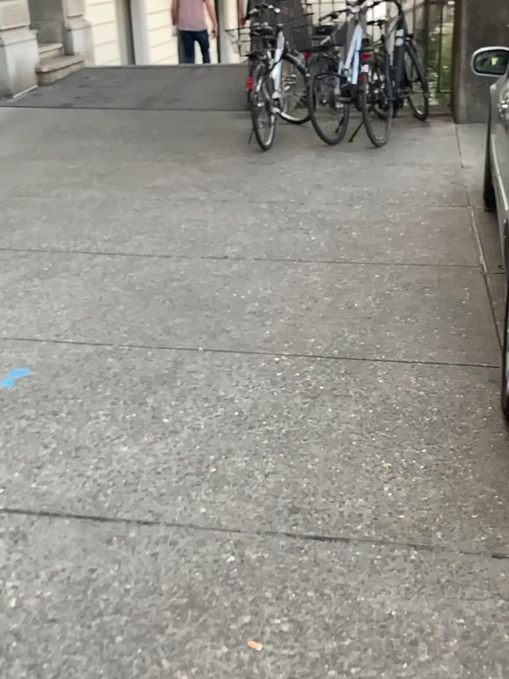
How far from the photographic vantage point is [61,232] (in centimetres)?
482

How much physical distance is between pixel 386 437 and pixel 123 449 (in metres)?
0.82

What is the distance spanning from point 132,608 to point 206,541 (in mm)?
298

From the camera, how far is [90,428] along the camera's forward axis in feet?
9.48

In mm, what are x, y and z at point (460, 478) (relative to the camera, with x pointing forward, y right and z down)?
(2585, 598, 403)

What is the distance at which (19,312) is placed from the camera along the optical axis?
3.81 metres

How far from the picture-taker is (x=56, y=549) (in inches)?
91.0

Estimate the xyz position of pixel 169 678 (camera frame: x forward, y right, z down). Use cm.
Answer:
(190, -18, 72)

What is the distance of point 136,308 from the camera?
12.6 feet

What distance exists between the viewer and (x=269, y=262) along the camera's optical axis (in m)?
4.36

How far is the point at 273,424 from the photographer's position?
2.89 meters

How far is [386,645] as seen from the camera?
1981mm

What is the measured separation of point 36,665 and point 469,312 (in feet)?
7.94

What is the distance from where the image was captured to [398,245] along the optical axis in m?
4.56

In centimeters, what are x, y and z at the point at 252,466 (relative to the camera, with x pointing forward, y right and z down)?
(266, -1, 38)
